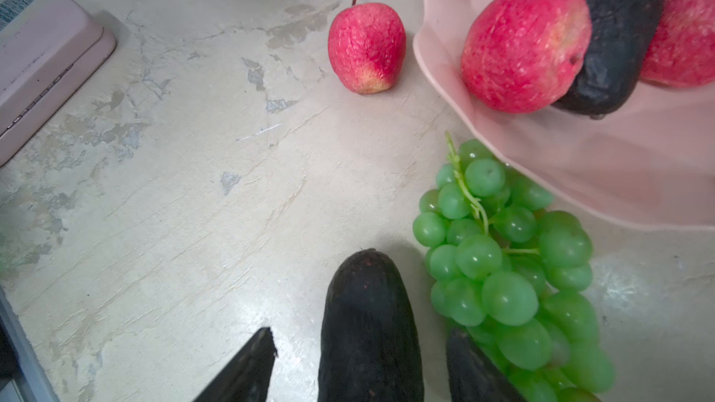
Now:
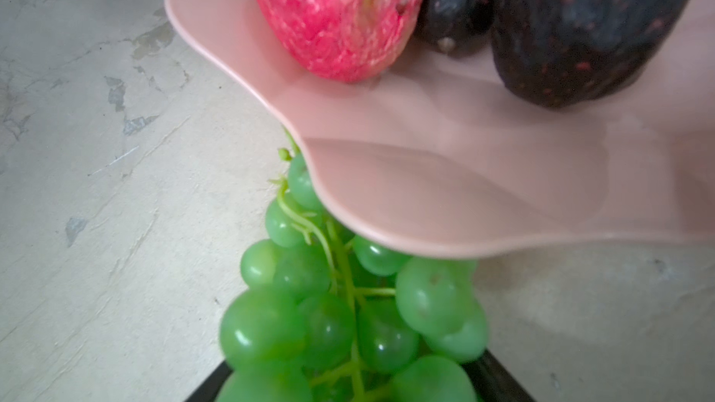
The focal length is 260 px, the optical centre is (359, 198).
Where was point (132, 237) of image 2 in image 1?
[284, 194]
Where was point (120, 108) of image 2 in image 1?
[261, 88]
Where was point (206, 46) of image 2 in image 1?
[439, 83]
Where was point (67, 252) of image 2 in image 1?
[225, 199]
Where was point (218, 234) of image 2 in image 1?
[360, 202]
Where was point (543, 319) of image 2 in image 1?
[600, 284]
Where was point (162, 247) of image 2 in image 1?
[312, 205]
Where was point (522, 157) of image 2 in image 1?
[612, 180]
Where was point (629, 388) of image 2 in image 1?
[650, 328]
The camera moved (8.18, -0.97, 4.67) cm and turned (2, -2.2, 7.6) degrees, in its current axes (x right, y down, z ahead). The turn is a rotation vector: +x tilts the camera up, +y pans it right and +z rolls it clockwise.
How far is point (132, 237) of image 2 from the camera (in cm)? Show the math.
Same point in image 1: (284, 194)
Lens distortion: small
Without the rotation = (284, 194) rotated by (-2, 2.2, -7.6) degrees = (295, 212)
Shift in x = 295 − 132 = 163 px
Pixels from centre = 295 − 359 = -64 px
Depth = (focal length × move right − pixels from centre × move ahead) / shift = (260 × 8.18 − (-64) × 4.67) / 163 = (2126.8 − (-298.88)) / 163 = 2425.68 / 163 = 14.9 cm
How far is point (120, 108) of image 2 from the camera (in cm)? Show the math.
Same point in image 1: (261, 88)
Lens distortion: small
Without the rotation = (261, 88) rotated by (-2, 2.2, -7.6) degrees = (261, 113)
Shift in x = 261 − 120 = 141 px
Pixels from centre = 261 − 359 = -98 px
Depth = (focal length × move right − pixels from centre × move ahead) / shift = (260 × 8.18 − (-98) × 4.67) / 141 = (2126.8 − (-457.66)) / 141 = 2584.46 / 141 = 18.3 cm
